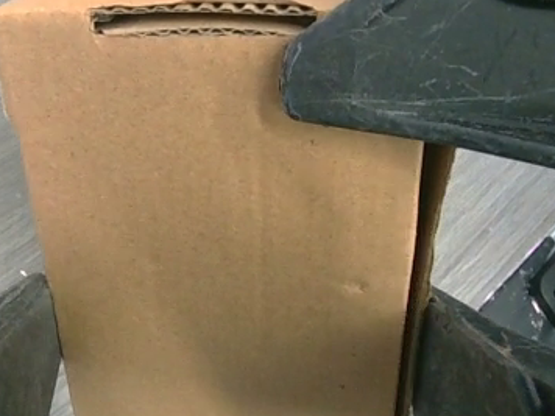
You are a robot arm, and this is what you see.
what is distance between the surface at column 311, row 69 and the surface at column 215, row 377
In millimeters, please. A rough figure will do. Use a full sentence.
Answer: The estimated distance from the surface at column 215, row 377 to the surface at column 311, row 69 is 73 millimetres.
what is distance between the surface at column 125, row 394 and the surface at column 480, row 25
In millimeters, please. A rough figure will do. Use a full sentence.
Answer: Taking depth into account, the surface at column 125, row 394 and the surface at column 480, row 25 are 107 millimetres apart.
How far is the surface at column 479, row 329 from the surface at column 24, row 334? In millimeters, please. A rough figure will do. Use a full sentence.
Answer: The actual distance between the surface at column 479, row 329 and the surface at column 24, row 334 is close to 85 millimetres.
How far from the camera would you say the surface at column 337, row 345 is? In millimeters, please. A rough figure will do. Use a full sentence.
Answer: The estimated depth of the surface at column 337, row 345 from the camera is 128 millimetres.
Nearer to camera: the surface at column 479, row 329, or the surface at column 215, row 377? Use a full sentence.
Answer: Of the surface at column 479, row 329 and the surface at column 215, row 377, the lower depth value goes to the surface at column 479, row 329.
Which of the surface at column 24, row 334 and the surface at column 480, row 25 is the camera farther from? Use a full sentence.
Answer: Of the surface at column 24, row 334 and the surface at column 480, row 25, the one with the larger depth is the surface at column 24, row 334.
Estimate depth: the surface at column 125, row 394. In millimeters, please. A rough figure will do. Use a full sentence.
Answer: The z-distance from the camera to the surface at column 125, row 394 is 140 millimetres.
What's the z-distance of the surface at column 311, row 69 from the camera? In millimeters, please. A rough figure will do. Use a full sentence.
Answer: The camera sees the surface at column 311, row 69 at a depth of 97 millimetres.
